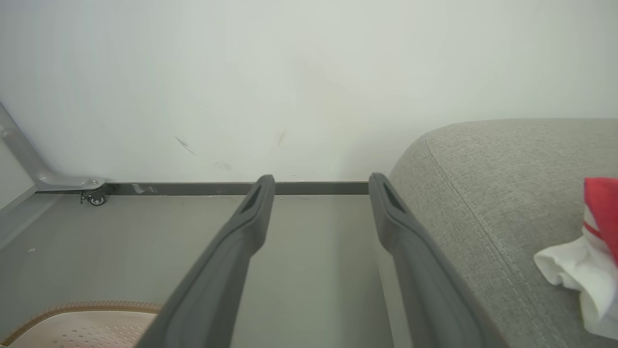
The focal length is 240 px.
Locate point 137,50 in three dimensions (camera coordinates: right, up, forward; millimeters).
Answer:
(-368, 265, 503)

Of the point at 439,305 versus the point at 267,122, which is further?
the point at 267,122

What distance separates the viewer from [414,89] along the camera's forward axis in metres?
0.530

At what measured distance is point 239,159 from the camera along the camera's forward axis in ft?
2.187

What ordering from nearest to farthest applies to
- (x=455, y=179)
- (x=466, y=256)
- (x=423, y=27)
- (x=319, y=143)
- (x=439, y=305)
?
(x=439, y=305) → (x=466, y=256) → (x=455, y=179) → (x=423, y=27) → (x=319, y=143)

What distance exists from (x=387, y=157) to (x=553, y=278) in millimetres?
522

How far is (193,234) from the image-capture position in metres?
0.621

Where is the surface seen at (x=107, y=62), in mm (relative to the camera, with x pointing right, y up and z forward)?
(-450, 250, 520)

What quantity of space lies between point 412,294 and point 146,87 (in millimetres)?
677

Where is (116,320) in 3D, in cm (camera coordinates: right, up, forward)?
(-28.6, -22.0, 34.4)

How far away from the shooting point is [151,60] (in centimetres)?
51.6

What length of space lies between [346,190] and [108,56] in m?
0.668

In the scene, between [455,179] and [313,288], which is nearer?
[455,179]

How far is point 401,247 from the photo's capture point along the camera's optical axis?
0.078 metres

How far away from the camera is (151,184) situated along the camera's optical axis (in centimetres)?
73.1

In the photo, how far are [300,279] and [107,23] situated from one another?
670 millimetres

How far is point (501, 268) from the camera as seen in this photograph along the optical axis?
0.539 ft

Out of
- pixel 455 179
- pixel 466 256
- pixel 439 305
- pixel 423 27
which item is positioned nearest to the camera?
pixel 439 305

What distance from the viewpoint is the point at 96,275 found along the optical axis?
53.6cm

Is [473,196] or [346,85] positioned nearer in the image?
[473,196]

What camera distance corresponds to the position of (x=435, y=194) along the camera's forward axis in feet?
0.805

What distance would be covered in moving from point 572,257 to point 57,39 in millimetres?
863

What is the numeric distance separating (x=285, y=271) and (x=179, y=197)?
0.431 metres
